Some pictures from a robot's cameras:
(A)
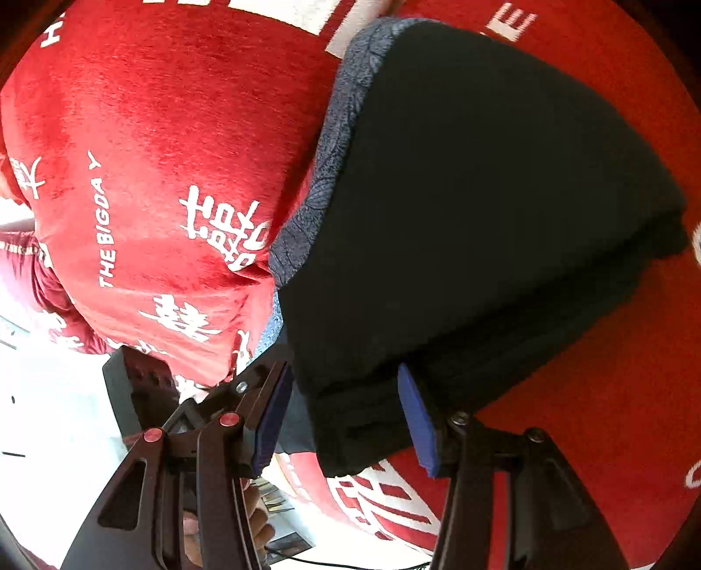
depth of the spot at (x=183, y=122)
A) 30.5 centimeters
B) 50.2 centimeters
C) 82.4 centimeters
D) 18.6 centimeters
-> D
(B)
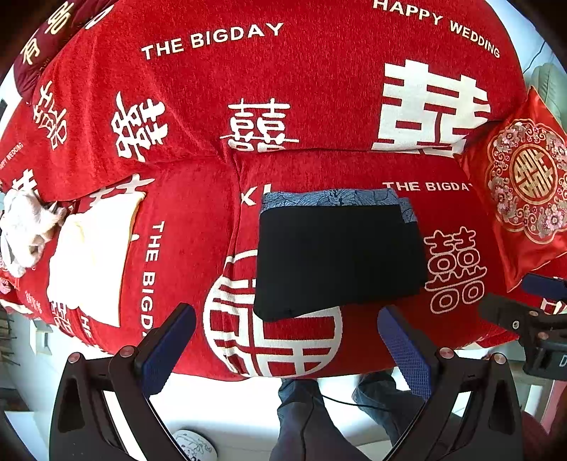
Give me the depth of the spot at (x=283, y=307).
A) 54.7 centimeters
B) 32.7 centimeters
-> B
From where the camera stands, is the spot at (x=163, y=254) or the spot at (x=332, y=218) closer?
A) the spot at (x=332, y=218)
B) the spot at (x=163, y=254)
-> A
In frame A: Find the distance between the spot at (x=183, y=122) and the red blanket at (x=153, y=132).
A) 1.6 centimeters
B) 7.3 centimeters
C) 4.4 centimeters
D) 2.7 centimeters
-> C
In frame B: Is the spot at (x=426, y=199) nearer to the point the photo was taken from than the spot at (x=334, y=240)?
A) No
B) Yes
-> A
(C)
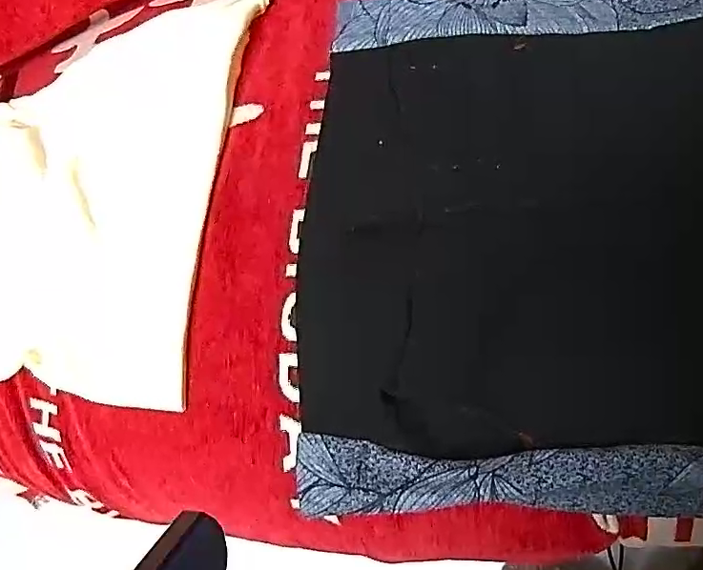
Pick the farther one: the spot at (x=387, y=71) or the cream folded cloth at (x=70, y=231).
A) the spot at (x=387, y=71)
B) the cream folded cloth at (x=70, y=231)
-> B
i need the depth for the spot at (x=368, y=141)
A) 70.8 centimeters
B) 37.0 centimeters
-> B
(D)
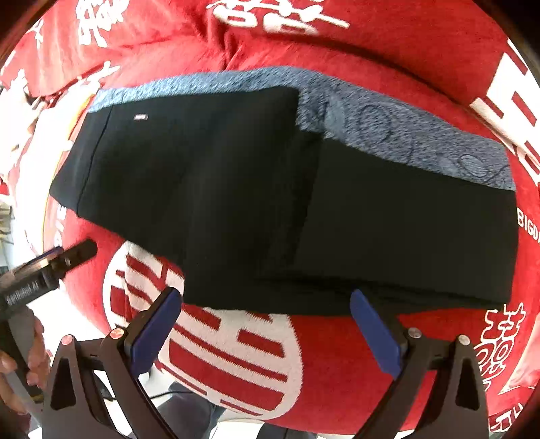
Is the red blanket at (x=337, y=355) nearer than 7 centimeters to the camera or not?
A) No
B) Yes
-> A
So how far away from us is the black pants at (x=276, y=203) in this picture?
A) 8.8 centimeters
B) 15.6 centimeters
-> B
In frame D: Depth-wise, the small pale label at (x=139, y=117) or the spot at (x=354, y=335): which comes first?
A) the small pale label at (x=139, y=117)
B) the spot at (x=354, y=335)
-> B
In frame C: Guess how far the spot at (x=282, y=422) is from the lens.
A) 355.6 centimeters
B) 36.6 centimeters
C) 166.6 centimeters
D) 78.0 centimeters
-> B
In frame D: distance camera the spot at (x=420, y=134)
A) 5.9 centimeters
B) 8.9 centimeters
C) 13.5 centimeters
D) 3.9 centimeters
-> C
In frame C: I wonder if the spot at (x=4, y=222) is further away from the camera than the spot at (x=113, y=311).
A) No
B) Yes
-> B
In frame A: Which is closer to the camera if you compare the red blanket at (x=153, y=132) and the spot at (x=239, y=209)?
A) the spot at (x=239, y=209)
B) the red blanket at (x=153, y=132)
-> B
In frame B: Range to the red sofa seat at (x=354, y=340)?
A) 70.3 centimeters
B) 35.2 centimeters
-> B
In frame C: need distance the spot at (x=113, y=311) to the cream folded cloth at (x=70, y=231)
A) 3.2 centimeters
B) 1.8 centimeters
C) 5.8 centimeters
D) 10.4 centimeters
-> D
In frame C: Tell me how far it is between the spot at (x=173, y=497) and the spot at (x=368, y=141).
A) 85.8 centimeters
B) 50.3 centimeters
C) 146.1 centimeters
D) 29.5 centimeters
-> D
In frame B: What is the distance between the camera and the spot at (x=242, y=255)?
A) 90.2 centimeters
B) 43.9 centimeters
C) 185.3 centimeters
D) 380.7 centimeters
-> B
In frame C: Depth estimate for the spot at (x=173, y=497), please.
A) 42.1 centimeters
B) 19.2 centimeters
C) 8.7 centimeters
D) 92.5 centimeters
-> A
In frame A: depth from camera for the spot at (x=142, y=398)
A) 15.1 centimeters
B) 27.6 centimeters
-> A
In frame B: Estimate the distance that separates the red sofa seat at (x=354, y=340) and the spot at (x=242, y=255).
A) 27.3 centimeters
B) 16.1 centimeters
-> A
